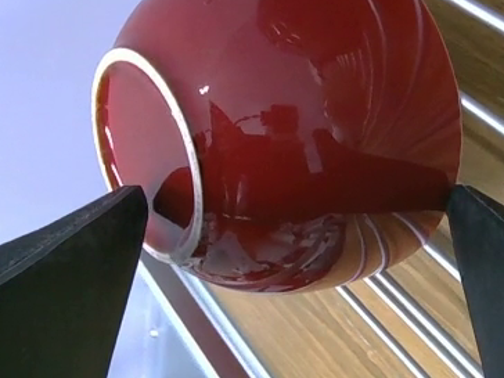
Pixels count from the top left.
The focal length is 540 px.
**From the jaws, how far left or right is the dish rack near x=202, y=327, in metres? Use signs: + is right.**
-0.037

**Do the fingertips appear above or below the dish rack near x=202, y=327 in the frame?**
above

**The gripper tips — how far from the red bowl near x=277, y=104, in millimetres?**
37

